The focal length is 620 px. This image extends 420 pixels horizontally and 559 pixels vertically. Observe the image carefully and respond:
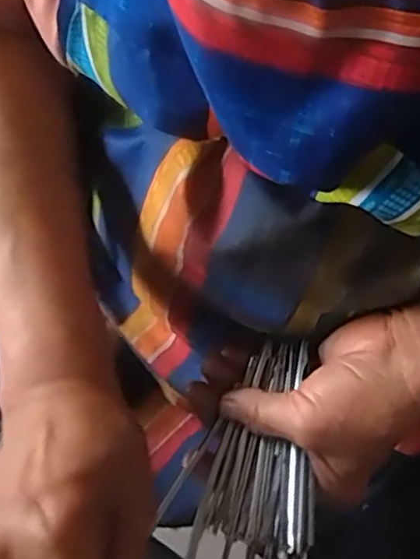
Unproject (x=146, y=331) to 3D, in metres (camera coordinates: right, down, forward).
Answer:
(-0.043, 0.034, 0.451)

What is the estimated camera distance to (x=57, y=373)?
12.14 inches

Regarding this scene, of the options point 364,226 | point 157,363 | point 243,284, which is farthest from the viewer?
point 157,363

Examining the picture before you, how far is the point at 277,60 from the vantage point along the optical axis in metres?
0.173

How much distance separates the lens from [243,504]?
33.1cm

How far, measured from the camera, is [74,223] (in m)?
0.339

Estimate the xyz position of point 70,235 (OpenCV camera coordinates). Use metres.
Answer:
(-0.074, -0.025, 0.336)

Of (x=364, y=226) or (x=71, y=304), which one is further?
(x=71, y=304)

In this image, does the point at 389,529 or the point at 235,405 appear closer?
the point at 235,405

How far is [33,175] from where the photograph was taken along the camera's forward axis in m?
0.329

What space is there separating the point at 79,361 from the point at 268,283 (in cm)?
9.9

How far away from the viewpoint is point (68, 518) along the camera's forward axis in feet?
0.847

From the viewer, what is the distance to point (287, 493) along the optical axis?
322mm

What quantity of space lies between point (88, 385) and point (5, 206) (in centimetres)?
10.1

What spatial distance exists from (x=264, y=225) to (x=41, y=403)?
0.133 metres

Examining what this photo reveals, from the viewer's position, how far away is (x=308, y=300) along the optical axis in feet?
1.016

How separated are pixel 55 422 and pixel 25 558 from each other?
58 millimetres

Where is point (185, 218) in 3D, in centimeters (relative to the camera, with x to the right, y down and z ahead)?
(-1.2, -3.1, 30.0)

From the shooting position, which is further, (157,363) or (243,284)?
(157,363)

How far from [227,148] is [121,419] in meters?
0.137

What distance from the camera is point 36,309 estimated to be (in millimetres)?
318

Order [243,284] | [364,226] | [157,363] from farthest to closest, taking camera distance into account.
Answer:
[157,363] > [243,284] > [364,226]

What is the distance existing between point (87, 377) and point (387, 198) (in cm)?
17.0
